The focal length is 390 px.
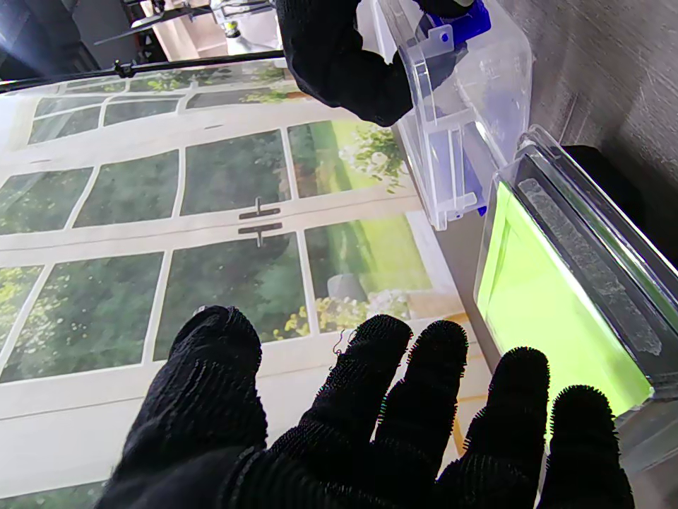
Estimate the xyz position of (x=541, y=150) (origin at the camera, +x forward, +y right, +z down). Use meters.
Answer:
(0.191, 0.103, -0.052)

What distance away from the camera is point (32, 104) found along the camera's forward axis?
0.957 metres

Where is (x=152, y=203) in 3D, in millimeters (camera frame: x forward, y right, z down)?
(691, -320, -87)

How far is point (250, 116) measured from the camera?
2.860 ft

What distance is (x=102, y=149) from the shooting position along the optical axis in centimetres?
81.4

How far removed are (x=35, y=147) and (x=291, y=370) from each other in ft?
2.494

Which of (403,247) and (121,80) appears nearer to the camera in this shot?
(403,247)

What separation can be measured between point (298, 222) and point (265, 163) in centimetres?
17.9

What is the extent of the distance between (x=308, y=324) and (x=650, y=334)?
0.410m

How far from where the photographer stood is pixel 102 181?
744 mm

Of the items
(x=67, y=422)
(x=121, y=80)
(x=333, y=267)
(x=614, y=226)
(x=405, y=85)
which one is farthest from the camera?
(x=121, y=80)

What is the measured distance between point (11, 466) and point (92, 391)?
3.84 inches

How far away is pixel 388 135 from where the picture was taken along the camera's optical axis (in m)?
0.800

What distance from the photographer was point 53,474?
16.06 inches

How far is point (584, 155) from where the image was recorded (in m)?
0.194

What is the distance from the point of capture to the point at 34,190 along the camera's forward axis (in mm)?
737

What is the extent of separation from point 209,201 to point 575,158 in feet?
1.977

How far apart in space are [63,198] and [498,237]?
0.766 m

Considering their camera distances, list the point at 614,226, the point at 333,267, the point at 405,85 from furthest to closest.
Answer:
1. the point at 333,267
2. the point at 405,85
3. the point at 614,226

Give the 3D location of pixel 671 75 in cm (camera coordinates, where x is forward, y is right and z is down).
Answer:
(14.9, 13.5, -7.2)

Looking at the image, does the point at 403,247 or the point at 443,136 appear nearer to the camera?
the point at 443,136

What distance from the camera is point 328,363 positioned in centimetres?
46.5

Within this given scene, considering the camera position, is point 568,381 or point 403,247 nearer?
point 568,381
